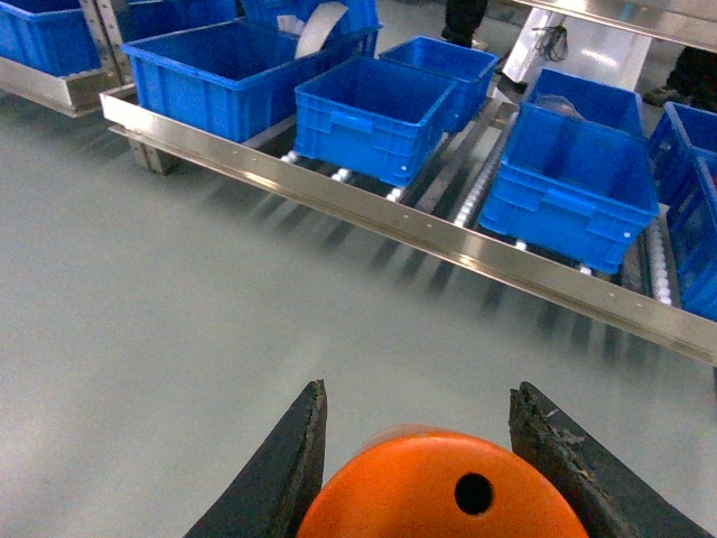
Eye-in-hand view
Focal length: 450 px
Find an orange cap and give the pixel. (437, 498)
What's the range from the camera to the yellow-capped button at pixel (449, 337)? Not in this picture
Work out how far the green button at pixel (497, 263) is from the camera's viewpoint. Not in view
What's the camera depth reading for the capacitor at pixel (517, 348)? Capacitor not visible
